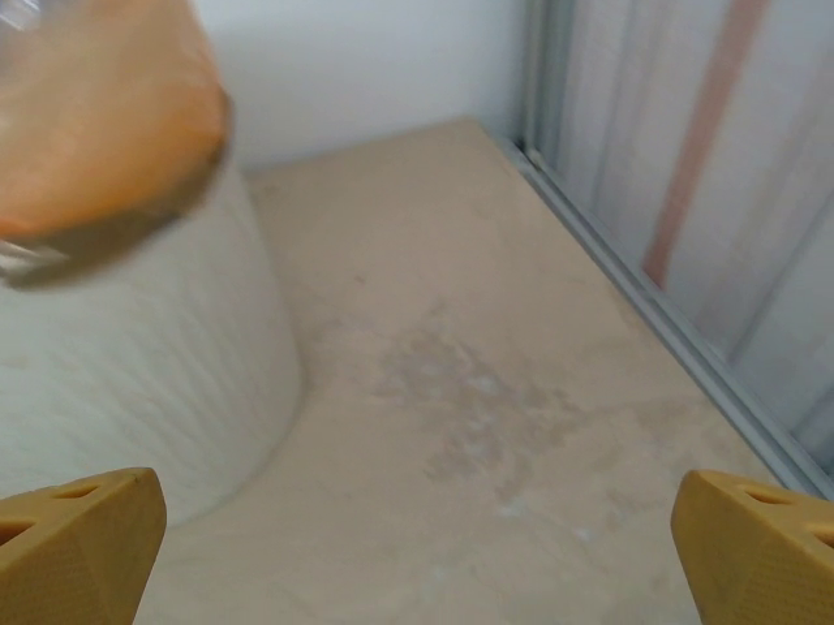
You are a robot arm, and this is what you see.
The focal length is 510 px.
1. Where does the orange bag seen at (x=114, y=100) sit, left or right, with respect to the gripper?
Confirmed: left.
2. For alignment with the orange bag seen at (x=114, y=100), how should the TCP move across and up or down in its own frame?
Move 10.1 centimetres to the left and 5.8 centimetres up.
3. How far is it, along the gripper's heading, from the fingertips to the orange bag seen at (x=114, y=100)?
The orange bag seen at (x=114, y=100): 11.1 centimetres.
